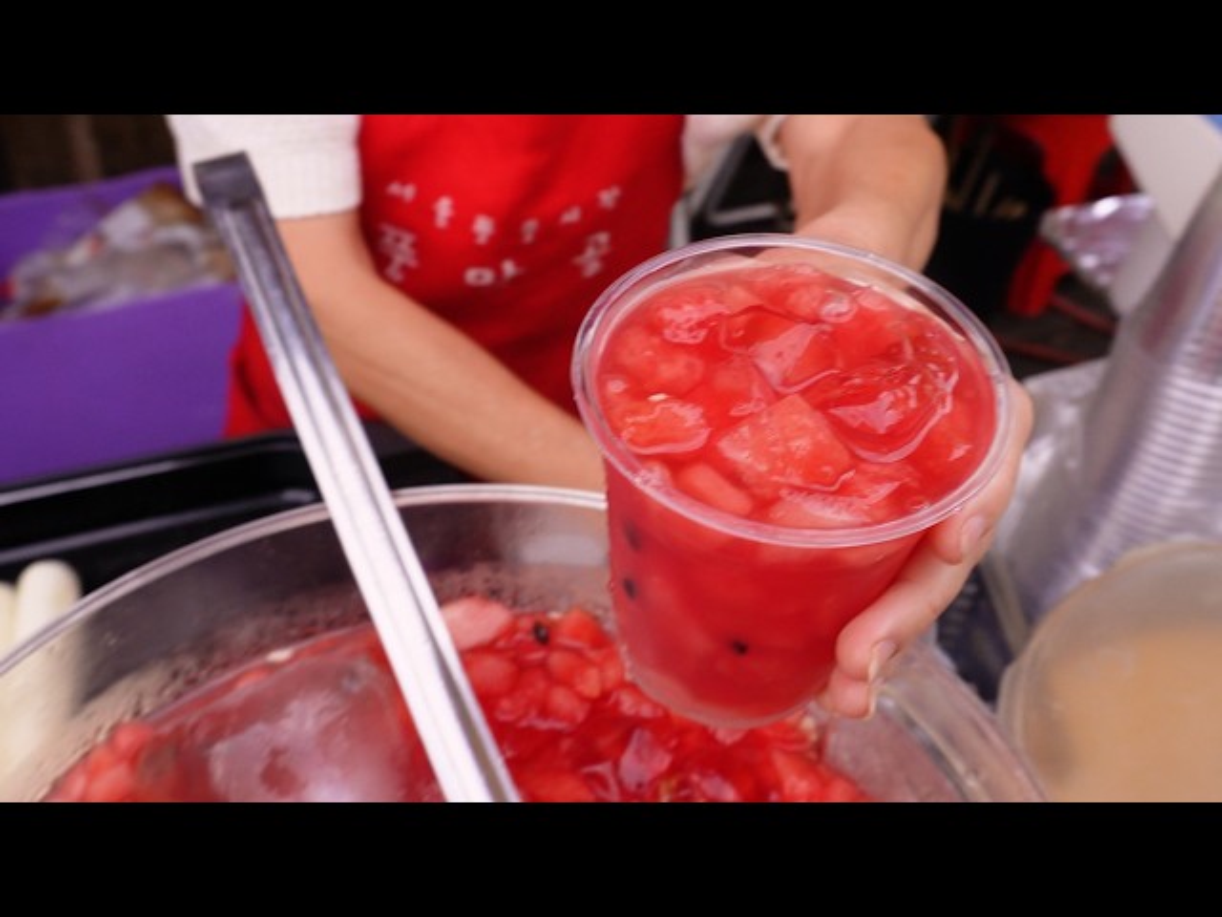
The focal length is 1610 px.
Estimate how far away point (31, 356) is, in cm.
125.8
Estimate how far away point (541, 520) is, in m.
0.73
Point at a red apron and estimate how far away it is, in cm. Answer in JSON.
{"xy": [499, 230], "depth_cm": 100.2}
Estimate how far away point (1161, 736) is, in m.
0.69
